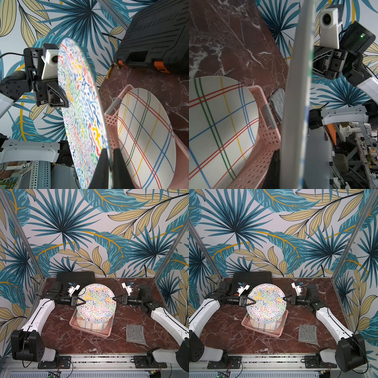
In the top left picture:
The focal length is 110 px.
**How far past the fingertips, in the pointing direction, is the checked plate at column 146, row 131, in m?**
0.148m

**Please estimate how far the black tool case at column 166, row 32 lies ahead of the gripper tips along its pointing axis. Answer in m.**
0.323m

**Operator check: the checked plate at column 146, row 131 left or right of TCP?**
Right

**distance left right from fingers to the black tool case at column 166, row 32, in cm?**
17.6cm to the right

